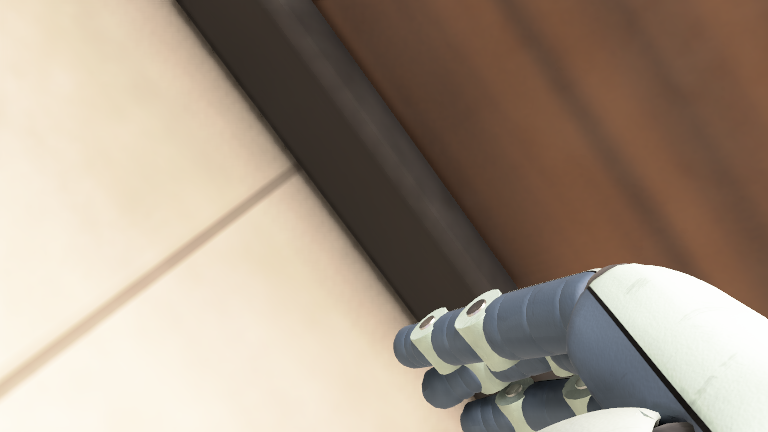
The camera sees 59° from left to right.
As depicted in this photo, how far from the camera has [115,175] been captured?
312 mm

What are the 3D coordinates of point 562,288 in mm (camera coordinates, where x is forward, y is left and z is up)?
(127, -34, -14)

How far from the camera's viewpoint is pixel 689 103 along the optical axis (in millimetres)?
319

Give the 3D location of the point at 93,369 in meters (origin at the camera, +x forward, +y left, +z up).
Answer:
(0.267, 0.115, -0.061)

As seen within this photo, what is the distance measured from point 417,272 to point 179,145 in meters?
0.151

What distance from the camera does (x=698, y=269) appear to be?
0.354m

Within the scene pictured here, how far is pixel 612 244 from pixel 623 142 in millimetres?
60

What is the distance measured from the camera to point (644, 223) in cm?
35.6

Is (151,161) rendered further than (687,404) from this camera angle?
Yes

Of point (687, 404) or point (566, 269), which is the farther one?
point (566, 269)

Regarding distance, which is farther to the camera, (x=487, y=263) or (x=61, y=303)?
(x=487, y=263)

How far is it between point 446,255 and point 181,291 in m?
0.148

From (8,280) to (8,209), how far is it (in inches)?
1.19

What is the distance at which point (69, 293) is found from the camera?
273 millimetres

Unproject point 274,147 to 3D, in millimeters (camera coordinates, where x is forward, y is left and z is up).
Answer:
(396, 64, 40)

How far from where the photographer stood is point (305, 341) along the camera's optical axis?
351 millimetres

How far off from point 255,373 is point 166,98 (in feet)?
0.492

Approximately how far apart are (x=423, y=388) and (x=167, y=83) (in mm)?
245

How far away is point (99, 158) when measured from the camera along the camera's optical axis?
0.309 meters

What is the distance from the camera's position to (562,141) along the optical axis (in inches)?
13.94

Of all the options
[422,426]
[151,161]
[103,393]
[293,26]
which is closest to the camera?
[103,393]

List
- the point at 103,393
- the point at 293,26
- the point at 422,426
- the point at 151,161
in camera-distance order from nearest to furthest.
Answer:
the point at 103,393 < the point at 151,161 < the point at 293,26 < the point at 422,426

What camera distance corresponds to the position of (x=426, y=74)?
369 mm
